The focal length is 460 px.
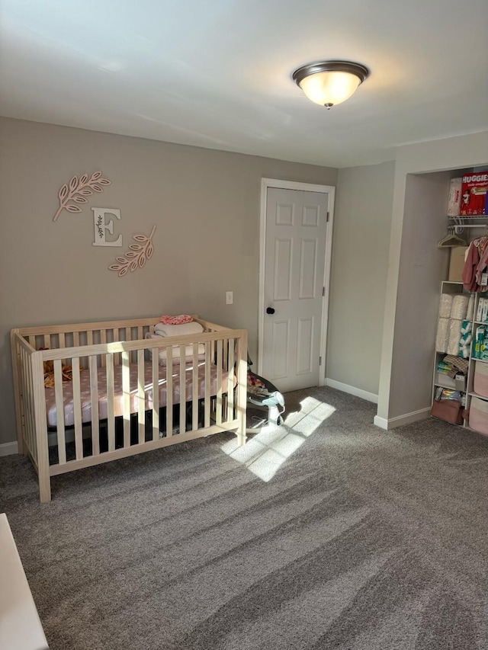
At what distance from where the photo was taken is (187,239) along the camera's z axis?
376 centimetres

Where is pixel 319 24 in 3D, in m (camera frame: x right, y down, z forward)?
(0.27, -1.06, 1.61)

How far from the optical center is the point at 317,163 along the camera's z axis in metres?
4.29

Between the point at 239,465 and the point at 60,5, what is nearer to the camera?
the point at 60,5

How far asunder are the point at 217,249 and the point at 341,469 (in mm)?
2040

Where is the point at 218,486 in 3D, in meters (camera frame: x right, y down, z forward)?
(-0.16, 1.00, 2.84)

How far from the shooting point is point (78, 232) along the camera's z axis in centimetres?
324

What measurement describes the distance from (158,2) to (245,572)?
2.30 metres

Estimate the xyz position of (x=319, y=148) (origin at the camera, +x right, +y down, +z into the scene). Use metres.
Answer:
(0.60, -1.40, 3.63)

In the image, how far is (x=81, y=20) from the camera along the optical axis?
5.30 feet

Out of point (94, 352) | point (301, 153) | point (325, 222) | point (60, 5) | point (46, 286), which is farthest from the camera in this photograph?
point (325, 222)

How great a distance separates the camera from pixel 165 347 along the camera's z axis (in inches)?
118

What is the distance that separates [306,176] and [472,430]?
8.82ft

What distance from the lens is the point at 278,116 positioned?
9.04ft

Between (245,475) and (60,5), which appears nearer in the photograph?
(60,5)

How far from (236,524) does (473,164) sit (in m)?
2.77

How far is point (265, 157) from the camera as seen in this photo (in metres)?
4.05

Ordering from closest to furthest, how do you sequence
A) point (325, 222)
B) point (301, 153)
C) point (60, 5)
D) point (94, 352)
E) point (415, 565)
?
point (60, 5)
point (415, 565)
point (94, 352)
point (301, 153)
point (325, 222)

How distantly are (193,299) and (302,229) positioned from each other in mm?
1345

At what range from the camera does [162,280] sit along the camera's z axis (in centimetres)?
368

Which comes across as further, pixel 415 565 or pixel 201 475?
pixel 201 475

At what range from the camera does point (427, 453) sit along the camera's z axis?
132 inches

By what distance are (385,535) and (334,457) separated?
2.83 feet
